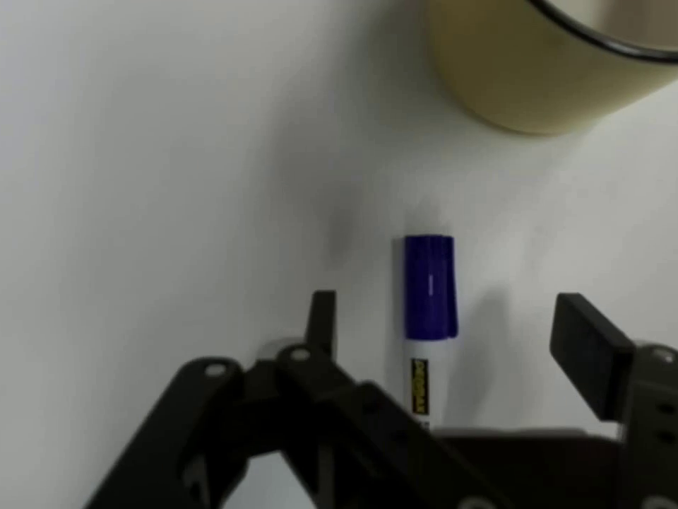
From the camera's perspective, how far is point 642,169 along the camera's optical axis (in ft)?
0.648

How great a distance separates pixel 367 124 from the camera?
19.9 centimetres

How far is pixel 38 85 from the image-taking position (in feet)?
0.660

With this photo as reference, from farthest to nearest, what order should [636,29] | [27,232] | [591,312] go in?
[27,232] > [636,29] > [591,312]

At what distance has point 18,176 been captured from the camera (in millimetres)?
200

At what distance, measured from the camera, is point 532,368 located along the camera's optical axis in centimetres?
19.6

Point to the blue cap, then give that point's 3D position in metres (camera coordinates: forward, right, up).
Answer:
(429, 286), at (0.184, 0.032, -0.011)

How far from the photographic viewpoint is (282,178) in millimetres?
199

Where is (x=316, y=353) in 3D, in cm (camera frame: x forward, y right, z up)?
(12.3, -0.5, -2.3)

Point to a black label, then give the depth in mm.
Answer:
(419, 387), 193 mm

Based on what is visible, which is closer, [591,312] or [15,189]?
[591,312]

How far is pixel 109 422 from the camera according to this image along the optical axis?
0.649 feet

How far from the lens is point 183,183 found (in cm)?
19.9

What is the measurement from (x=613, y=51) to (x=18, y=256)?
20.6 centimetres

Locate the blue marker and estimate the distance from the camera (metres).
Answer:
[431,319], 0.183 metres

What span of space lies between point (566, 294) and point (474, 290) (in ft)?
0.147

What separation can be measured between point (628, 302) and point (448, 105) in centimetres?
10.3

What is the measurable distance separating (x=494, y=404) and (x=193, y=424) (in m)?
0.134

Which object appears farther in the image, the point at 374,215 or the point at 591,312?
the point at 374,215

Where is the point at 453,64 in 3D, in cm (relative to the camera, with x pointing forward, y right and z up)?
(17.3, 3.8, 6.4)
